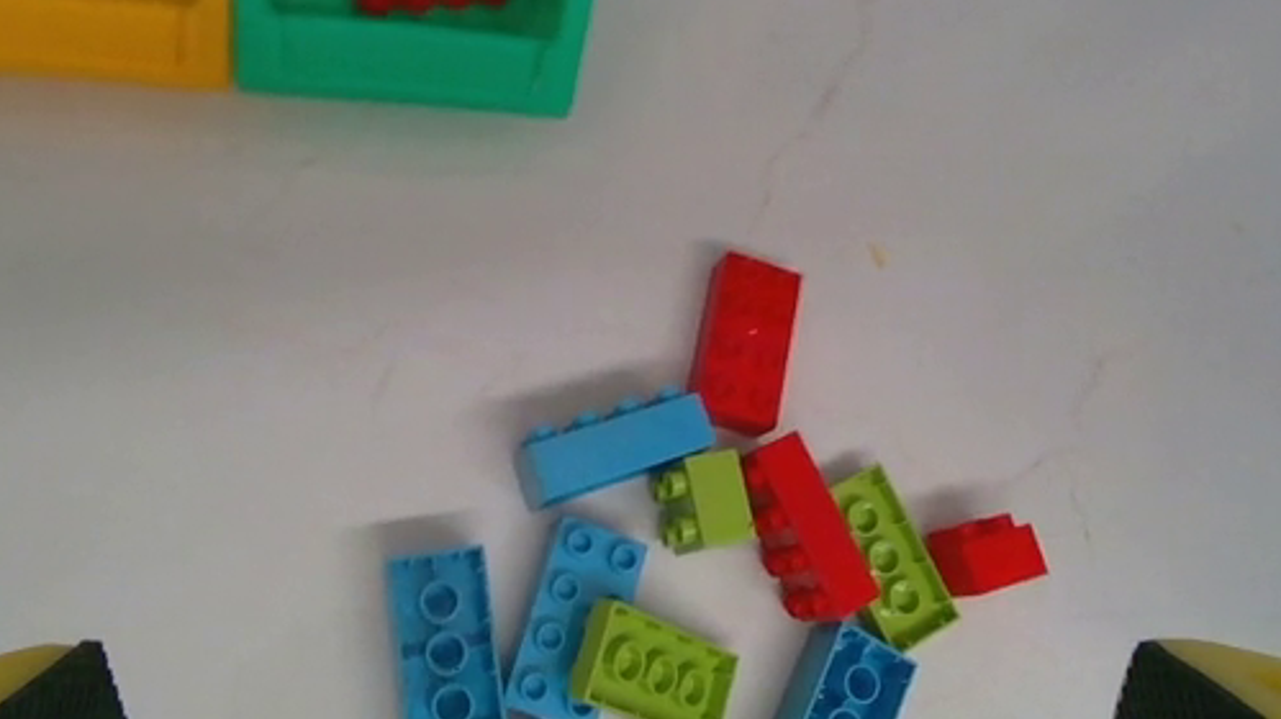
approx. length of the light blue brick located at (x=612, y=448) = 7 cm
